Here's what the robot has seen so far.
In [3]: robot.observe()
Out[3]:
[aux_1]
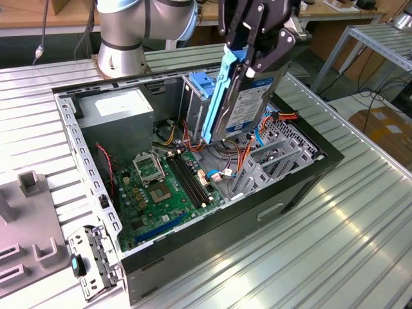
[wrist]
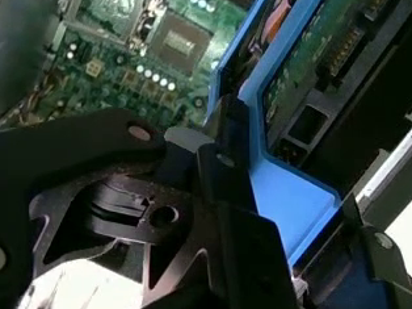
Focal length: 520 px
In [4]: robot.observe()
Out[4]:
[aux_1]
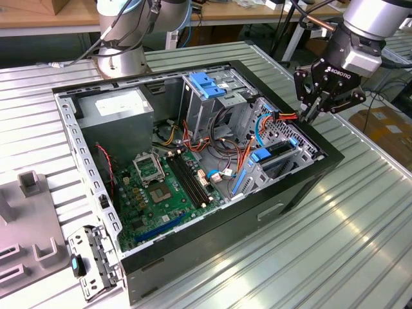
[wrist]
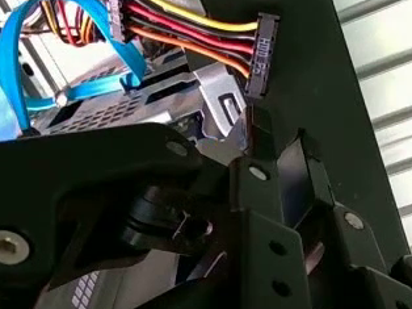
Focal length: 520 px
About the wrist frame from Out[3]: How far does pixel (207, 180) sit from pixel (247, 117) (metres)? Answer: approximately 0.054 meters
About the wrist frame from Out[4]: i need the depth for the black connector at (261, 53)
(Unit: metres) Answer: approximately 0.147 meters
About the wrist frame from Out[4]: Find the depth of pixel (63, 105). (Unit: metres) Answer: approximately 0.282 meters
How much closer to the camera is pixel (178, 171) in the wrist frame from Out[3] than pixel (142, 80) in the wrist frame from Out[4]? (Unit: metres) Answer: 0.149 meters
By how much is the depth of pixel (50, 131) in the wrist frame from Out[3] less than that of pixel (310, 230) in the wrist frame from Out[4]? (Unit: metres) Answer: 0.028 meters
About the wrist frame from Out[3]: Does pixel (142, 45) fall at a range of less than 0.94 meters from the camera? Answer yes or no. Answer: yes
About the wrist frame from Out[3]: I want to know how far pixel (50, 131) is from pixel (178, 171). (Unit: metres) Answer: approximately 0.030 meters
